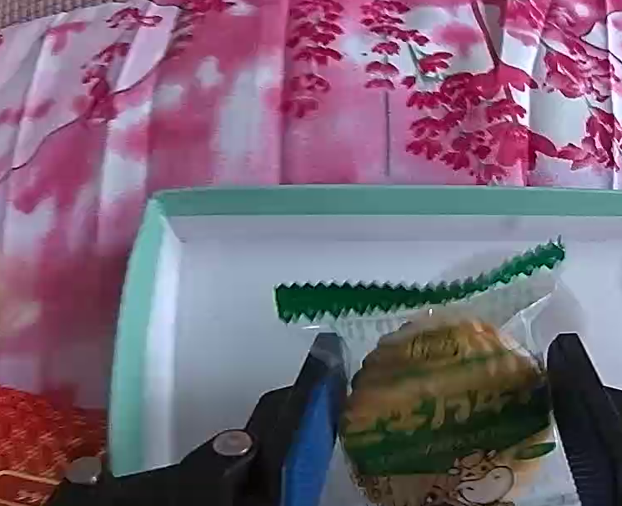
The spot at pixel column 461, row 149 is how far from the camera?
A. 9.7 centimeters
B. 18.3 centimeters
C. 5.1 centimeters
B.
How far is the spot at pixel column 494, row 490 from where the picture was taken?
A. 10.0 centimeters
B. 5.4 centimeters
A.
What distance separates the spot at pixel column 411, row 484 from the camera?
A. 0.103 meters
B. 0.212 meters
A.
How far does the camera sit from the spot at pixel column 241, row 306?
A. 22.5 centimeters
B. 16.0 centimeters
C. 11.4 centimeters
B.
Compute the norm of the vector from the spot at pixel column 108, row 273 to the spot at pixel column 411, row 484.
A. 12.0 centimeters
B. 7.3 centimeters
A.
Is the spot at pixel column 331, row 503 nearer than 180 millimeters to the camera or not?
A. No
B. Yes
B.
